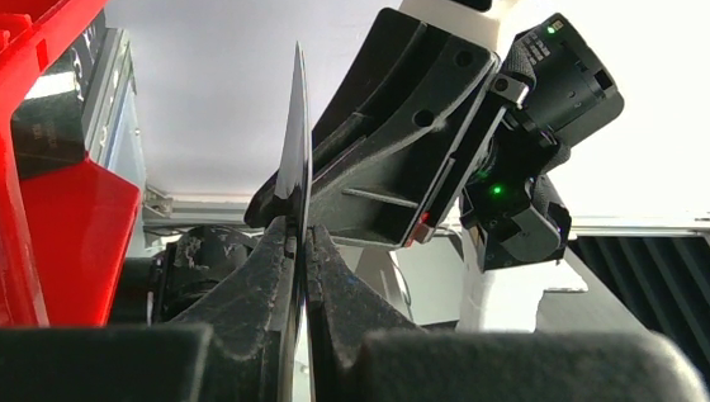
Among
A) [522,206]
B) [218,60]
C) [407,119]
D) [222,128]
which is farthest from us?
[222,128]

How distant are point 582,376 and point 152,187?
77.6cm

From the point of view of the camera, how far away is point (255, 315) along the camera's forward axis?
0.082 m

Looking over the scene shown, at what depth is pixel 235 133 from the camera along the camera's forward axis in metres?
0.684

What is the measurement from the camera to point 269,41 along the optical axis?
570mm

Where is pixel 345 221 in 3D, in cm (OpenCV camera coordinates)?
(-0.5, 0.8, 23.6)

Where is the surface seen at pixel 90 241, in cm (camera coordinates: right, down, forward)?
(-11.4, 1.8, 22.8)

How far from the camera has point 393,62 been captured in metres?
0.254

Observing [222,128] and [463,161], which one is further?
[222,128]

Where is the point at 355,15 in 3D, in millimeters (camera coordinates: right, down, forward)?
(0, -191, 556)

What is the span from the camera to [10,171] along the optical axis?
0.367 feet

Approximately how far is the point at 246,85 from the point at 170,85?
0.087 meters

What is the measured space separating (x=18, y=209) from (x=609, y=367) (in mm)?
124

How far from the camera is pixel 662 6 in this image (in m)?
0.587

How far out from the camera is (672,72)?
0.668 m

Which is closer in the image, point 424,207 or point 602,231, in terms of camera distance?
point 424,207

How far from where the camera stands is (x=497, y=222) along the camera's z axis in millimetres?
348

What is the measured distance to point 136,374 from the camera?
0.032m

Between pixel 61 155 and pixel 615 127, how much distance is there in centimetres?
68.8

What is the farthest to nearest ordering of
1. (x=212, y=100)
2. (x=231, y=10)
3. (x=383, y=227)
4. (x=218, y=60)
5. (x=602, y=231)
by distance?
(x=602, y=231), (x=212, y=100), (x=218, y=60), (x=231, y=10), (x=383, y=227)

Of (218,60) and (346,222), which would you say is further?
(218,60)

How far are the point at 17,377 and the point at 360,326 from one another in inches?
2.13

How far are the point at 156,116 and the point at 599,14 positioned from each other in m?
0.508
